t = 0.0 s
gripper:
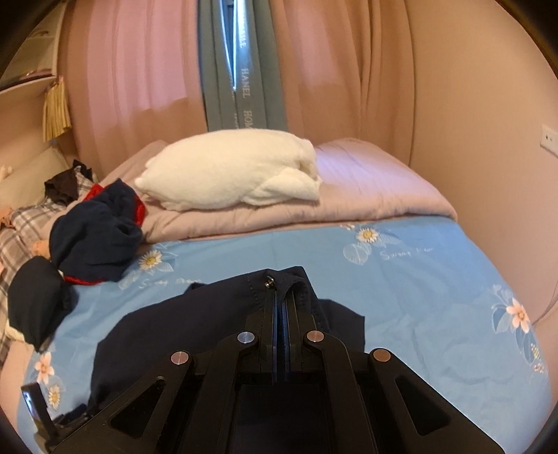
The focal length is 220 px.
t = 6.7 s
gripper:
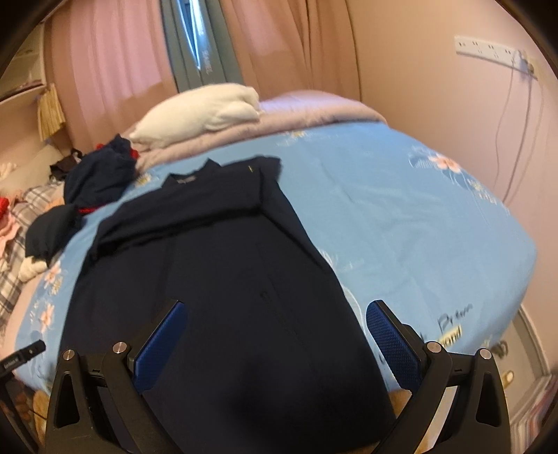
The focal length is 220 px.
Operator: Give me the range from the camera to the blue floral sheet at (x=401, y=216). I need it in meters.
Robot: about 0.308 meters
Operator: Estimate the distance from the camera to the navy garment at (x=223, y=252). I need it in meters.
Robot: about 0.314 meters
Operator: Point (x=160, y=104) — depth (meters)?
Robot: about 0.682 meters
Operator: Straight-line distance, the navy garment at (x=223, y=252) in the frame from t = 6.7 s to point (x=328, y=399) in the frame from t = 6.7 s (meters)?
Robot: about 0.243 meters
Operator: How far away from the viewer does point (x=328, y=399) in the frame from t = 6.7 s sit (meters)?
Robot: about 0.150 meters
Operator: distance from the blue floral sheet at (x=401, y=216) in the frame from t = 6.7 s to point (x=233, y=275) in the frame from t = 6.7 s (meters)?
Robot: about 0.273 meters
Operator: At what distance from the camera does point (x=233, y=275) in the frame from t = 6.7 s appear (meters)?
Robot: about 0.278 meters
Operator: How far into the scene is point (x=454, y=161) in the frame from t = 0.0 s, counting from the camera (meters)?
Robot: about 0.819 meters
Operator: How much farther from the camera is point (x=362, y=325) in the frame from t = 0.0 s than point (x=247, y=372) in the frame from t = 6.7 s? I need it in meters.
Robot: 0.137 meters
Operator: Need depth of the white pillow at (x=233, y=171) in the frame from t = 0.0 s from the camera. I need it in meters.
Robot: about 0.511 meters
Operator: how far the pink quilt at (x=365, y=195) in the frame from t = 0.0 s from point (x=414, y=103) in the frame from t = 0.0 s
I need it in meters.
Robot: about 1.030 meters
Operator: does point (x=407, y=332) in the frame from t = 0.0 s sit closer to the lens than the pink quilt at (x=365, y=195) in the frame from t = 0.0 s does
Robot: yes
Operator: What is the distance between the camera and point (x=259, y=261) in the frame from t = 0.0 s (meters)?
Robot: about 0.498 meters
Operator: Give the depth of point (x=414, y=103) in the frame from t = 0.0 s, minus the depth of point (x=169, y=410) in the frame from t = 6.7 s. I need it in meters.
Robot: 0.809 meters
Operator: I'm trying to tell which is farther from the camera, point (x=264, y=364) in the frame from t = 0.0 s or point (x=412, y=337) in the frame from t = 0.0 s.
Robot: point (x=412, y=337) in the frame from t = 0.0 s
